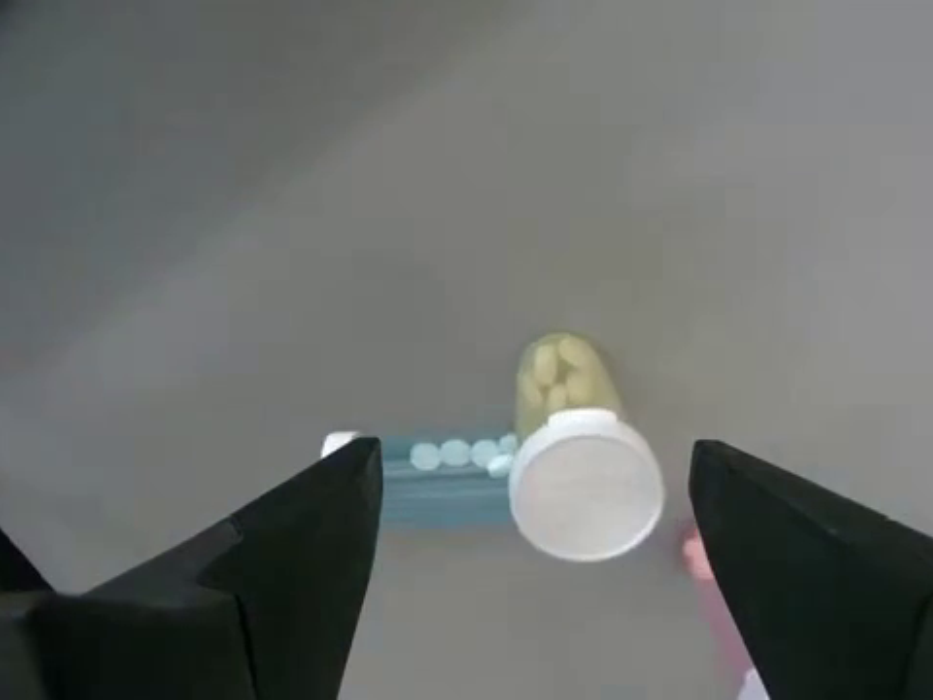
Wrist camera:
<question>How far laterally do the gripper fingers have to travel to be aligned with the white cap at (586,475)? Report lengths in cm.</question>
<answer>0.9 to the right</answer>
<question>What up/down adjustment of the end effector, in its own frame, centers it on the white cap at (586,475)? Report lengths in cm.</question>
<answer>0.3 down</answer>
